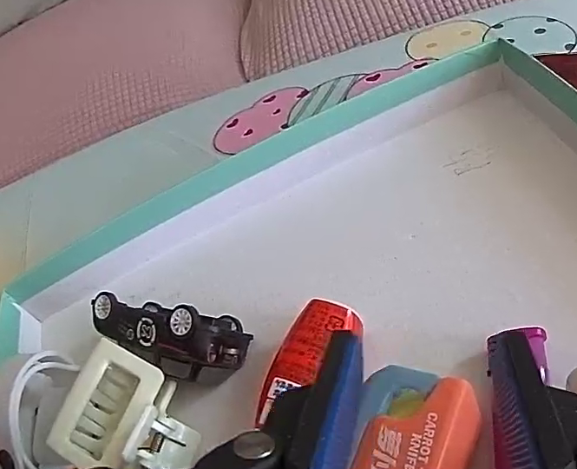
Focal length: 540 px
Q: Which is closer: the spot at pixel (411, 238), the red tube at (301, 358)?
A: red tube at (301, 358)
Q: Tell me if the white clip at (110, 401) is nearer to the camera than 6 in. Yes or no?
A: no
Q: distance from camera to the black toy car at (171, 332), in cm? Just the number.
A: 19.0
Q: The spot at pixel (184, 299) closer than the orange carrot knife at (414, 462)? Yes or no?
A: no
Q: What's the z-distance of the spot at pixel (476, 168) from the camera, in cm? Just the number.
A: 22.5
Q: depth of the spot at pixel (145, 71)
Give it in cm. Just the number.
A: 45.8
